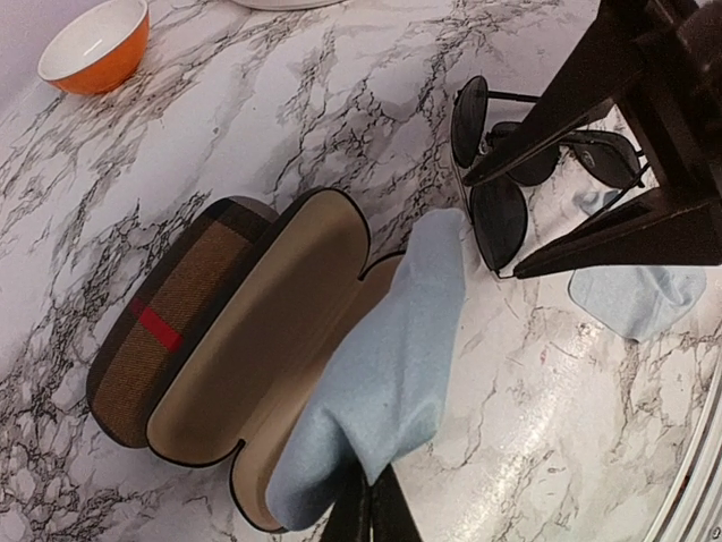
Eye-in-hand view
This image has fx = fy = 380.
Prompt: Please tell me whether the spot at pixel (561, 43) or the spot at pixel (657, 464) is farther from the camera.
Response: the spot at pixel (561, 43)

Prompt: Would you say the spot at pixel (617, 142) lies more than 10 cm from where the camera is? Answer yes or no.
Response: yes

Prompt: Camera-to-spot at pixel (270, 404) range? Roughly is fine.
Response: 19 cm

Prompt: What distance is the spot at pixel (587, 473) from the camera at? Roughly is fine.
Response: 18 cm

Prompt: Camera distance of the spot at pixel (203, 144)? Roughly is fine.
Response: 26 cm

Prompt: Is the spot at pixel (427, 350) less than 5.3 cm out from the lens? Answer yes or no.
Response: no

